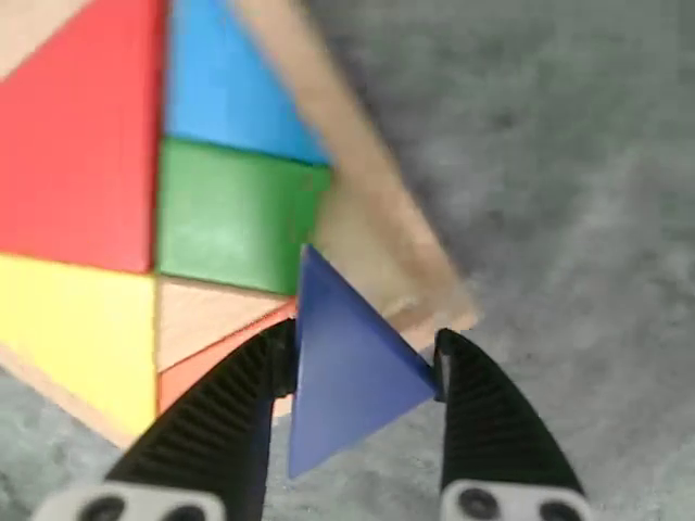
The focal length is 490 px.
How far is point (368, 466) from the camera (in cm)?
19.3
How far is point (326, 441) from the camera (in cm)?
12.5
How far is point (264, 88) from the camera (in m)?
0.111
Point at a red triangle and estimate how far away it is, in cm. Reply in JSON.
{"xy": [78, 105], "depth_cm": 11.0}
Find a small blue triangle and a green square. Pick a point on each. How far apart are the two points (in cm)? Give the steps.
Small blue triangle: pixel (361, 379), depth ≈ 11.6 cm
Green square: pixel (237, 211), depth ≈ 12.6 cm
Difference across the image ≈ 5.1 cm
Depth difference = 12.6 - 11.6 = 1.0 cm
Total distance = sqrt(difference across the image^2 + depth difference^2) = sqrt(5.1^2 + 1.0^2) = 5.2 cm
